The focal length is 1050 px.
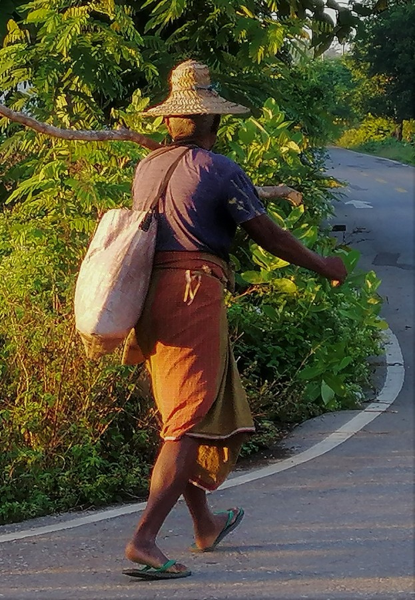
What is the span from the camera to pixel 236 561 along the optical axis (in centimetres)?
448

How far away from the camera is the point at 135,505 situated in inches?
213

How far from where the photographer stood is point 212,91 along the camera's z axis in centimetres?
442

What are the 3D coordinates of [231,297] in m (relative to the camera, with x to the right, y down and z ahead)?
(0.16, -0.02, 7.08)

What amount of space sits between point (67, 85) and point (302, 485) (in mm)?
4047

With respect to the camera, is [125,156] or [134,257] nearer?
[134,257]

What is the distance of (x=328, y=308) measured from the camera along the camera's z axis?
7.84m

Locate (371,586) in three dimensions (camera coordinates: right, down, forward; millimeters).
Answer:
(661, 1153, 4223)

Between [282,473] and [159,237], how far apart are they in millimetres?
2324

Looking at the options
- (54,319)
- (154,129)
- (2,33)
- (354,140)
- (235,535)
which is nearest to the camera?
(235,535)

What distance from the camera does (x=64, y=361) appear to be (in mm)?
5793

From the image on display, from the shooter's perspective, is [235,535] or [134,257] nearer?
[134,257]

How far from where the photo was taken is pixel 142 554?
4168 millimetres

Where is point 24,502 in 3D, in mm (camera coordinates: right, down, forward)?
(-921, 1016, 5266)

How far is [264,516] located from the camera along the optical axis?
5207 millimetres

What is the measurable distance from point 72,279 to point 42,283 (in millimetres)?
179

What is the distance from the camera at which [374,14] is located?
9633 millimetres

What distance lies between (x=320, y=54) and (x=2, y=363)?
4903 mm

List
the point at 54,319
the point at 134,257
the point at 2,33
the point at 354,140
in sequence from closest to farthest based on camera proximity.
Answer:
the point at 134,257, the point at 54,319, the point at 2,33, the point at 354,140

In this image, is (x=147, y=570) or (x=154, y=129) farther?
(x=154, y=129)

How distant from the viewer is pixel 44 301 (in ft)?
20.7

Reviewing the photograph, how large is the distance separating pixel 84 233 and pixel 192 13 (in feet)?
9.62

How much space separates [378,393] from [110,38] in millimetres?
3440
